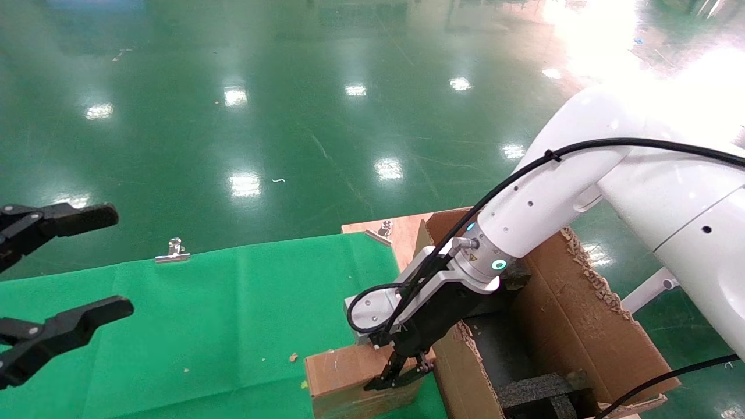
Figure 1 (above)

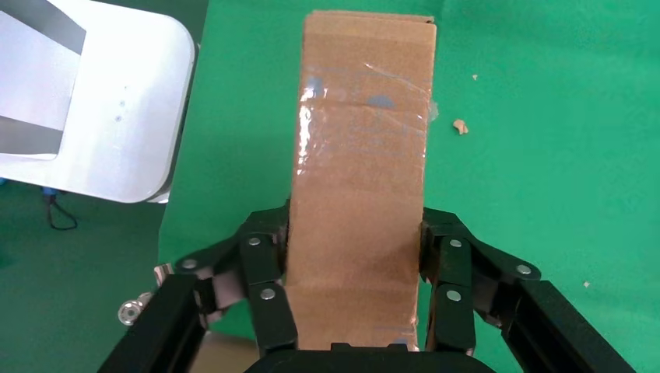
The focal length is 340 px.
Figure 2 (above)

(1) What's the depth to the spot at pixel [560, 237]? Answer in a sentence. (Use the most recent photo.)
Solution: From the look of it, the spot at pixel [560, 237] is 37.4 centimeters from the camera.
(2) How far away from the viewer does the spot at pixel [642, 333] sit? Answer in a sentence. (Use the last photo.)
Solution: The depth of the spot at pixel [642, 333] is 36.6 centimeters.
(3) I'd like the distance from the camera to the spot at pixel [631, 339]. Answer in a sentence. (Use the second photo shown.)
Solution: Along the camera's viewing axis, the spot at pixel [631, 339] is 36.7 centimeters out.
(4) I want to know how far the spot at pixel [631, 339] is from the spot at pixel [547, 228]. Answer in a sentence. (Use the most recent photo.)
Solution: The direct distance between the spot at pixel [631, 339] and the spot at pixel [547, 228] works out to 14.8 centimeters.
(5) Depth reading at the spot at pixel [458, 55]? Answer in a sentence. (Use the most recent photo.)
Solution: From the lens, the spot at pixel [458, 55] is about 40.1 centimeters away.
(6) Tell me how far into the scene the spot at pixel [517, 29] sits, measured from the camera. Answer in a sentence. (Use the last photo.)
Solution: The spot at pixel [517, 29] is at a depth of 39.9 centimeters.
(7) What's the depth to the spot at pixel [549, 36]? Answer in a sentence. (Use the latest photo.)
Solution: From the lens, the spot at pixel [549, 36] is about 39.6 centimeters away.
